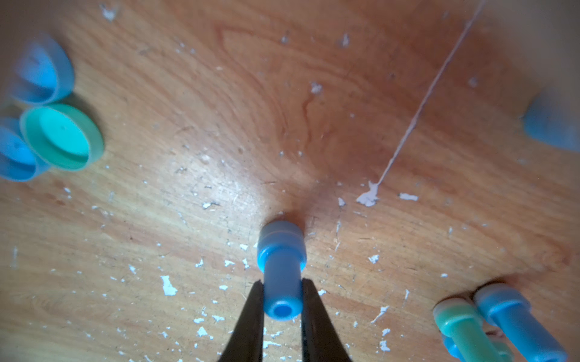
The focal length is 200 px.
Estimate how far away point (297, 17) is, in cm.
7.3
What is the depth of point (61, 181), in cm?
10.3
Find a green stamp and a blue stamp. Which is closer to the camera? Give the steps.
Green stamp: at (465, 326), depth ≈ 13.0 cm
Blue stamp: at (281, 250), depth ≈ 9.9 cm
Compare the depths: 9.9 < 13.0
Closer to the camera: blue stamp
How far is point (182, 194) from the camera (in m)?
0.105
